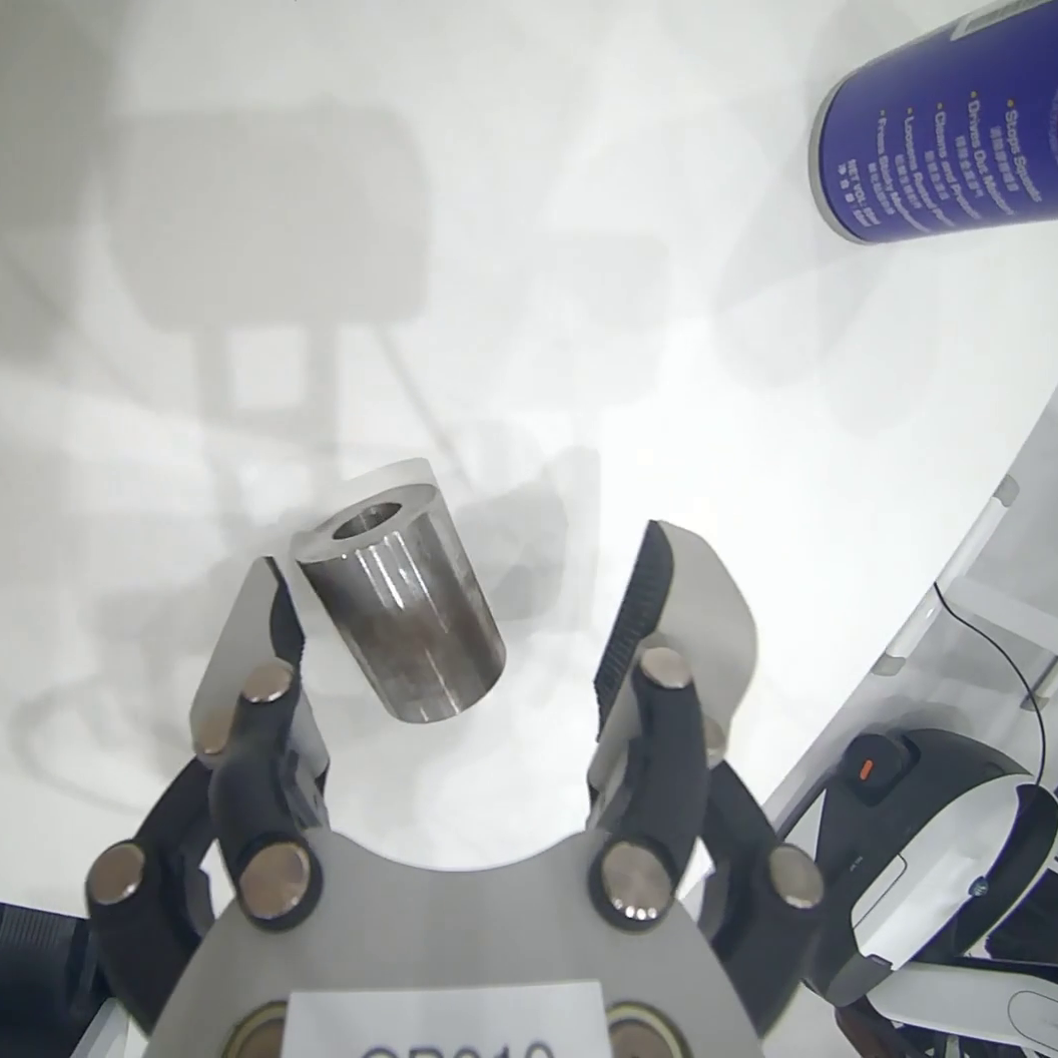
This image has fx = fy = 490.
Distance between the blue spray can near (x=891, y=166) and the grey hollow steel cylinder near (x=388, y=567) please I'd say 14.3 centimetres.
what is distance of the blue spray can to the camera Looks like 9.8 centimetres.
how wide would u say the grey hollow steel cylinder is About 3.3 centimetres.
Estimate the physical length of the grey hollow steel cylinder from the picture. 5.8 centimetres, roughly.
